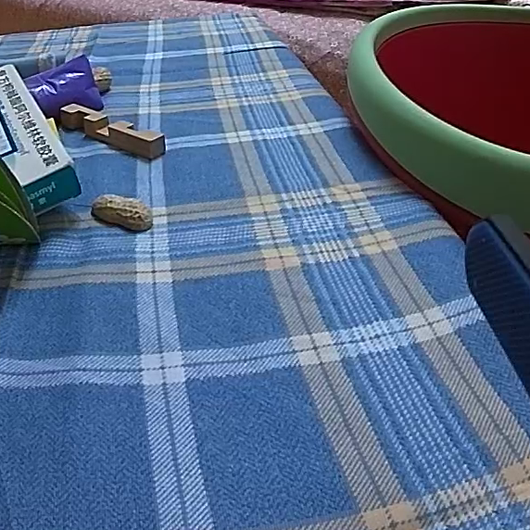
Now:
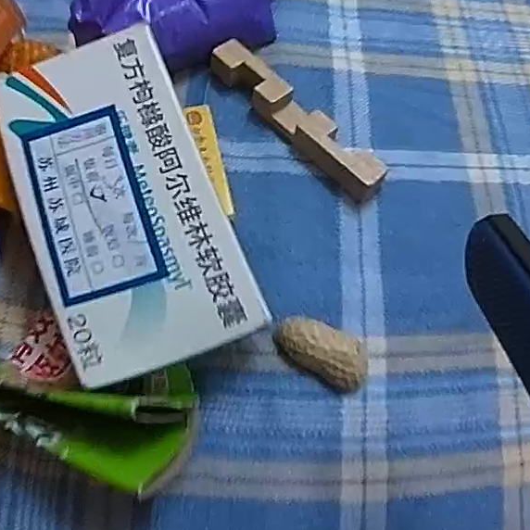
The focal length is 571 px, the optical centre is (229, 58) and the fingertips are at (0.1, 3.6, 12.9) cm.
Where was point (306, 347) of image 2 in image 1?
[110, 209]
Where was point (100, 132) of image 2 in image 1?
out of view
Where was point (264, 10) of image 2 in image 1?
[94, 90]
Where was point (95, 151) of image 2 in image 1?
out of view
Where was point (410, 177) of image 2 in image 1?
[186, 146]
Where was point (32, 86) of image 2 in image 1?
out of view
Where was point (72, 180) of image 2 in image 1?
out of view
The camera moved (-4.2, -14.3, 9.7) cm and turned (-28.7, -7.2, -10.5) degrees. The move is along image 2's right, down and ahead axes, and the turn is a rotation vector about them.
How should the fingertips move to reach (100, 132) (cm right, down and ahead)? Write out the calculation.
Match in image 1: out of view, so can't triangulate
Depth by eye ≈ 14.5 cm
Right of the camera = (x - centre x) · depth / focal length = (100 - 229) · 14.5 / 571 = -3.3 cm
Down from the camera = (y - centre y) · depth / focal length = (132 - 58) · 14.5 / 571 = 1.9 cm
From the fingertips = (right, down, depth) - fingertips = (-3.3, 1.9, 14.5) - (0.1, 3.6, 12.9) = (-3.4, -1.7, 1.6) cm
Would the fingertips close on that exact spot? no
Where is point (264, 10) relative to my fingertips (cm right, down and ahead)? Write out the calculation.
Match in image 1: (94, 90)
Lens distortion: small
Without the rotation = (94, 90) rotated by (28.7, 7.2, 10.5) degrees = (182, -232)
Parallax in y = -232 - 10 = -242 px
Pixels from centre = -232 - 58 = -290 px
Depth = (focal length · move down - pixels from centre · move ahead) / parallax = (571 · (-14.3) - (-290) · 9.7) / (-242) = (-8165.3 - (-2813)) / (-242) = -5352.3 / (-242) = 22.1 cm
Right of the camera = (x - centre x) · depth / focal length = (264 - 229) · 22.1 / 571 = 1.4 cm
Down from the camera = (y - centre y) · depth / focal length = (10 - 58) · 22.1 / 571 = -1.9 cm
From the fingertips = (right, down, depth) - fingertips = (1.4, -1.9, 22.1) - (0.1, 3.6, 12.9) = (1.3, -5.5, 9.2) cm
Would the fingertips close on that exact spot? no
